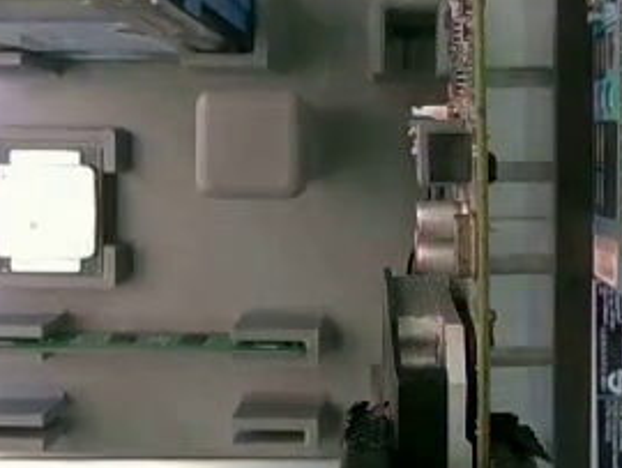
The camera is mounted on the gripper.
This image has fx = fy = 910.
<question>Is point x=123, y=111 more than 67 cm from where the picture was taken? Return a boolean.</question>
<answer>False</answer>
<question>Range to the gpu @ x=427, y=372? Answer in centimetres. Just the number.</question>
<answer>13.9</answer>
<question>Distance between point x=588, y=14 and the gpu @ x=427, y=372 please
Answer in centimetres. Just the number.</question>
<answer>25.4</answer>
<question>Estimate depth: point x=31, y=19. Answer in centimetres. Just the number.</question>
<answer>27.1</answer>
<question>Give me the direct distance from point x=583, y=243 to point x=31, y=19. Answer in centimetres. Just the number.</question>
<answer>22.3</answer>
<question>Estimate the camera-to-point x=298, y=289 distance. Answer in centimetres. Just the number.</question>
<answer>38.8</answer>
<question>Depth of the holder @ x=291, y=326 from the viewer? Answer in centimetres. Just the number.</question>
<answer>37.2</answer>
